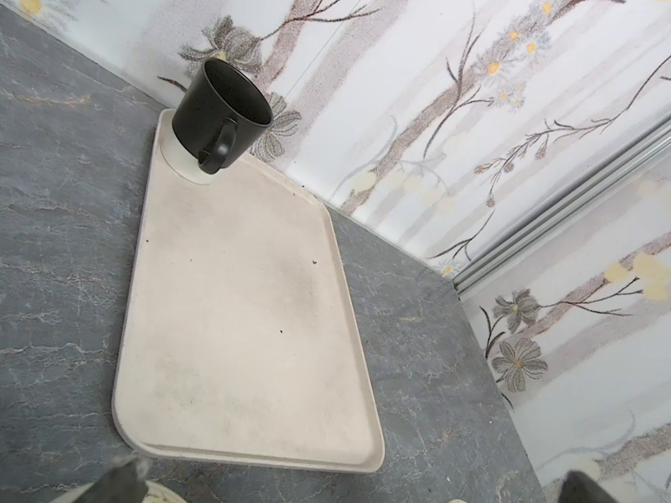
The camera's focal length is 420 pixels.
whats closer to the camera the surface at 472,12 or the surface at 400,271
The surface at 472,12
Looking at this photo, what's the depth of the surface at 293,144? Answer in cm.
66 cm
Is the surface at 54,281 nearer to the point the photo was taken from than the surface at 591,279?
Yes
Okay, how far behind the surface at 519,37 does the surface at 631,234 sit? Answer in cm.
16 cm
